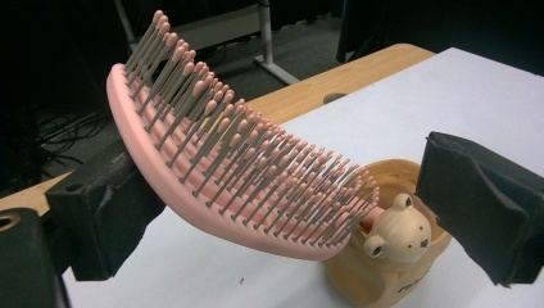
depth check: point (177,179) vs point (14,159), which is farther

Point (14,159).

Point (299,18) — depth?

227.4 centimeters.

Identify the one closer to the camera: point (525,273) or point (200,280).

Point (525,273).

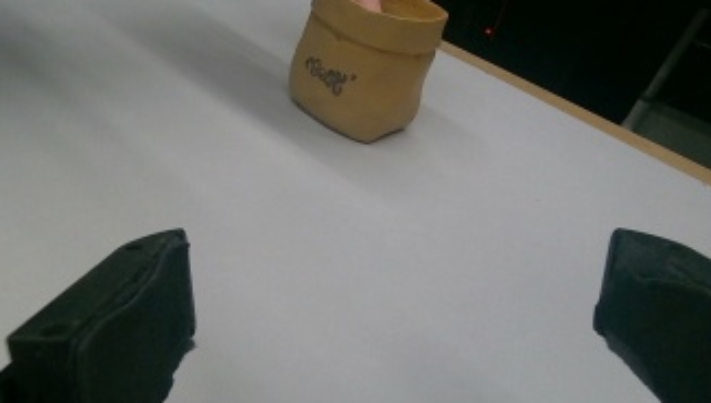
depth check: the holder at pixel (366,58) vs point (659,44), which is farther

Point (659,44).

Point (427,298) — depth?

20.0 centimeters.

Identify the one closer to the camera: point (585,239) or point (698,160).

Point (585,239).

